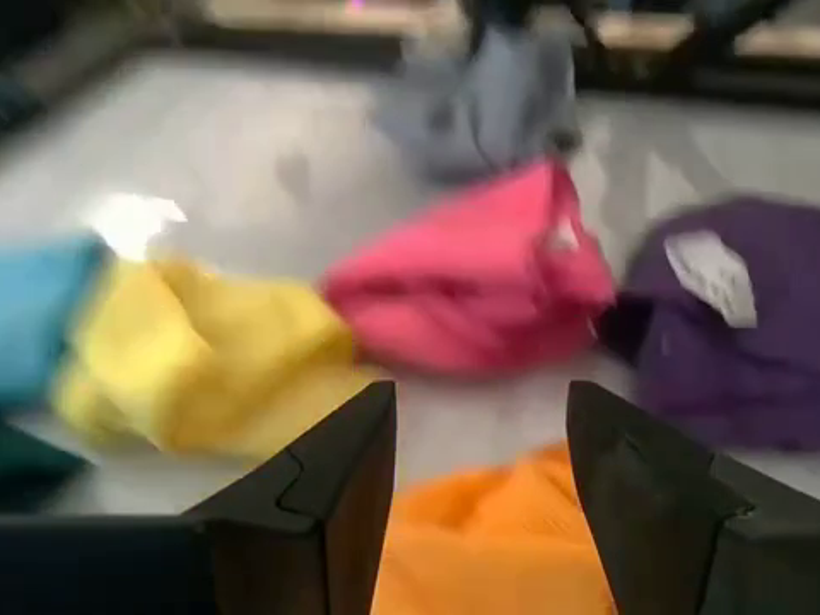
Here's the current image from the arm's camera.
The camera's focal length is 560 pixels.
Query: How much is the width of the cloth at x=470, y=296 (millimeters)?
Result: 123 millimeters
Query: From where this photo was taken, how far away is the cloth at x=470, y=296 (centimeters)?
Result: 25.5 centimeters
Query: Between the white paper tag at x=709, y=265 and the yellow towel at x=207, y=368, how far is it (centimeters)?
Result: 22.5 centimeters
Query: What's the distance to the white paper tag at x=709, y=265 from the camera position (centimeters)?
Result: 25.8 centimeters
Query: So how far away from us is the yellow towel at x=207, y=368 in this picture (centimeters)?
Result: 21.4 centimeters
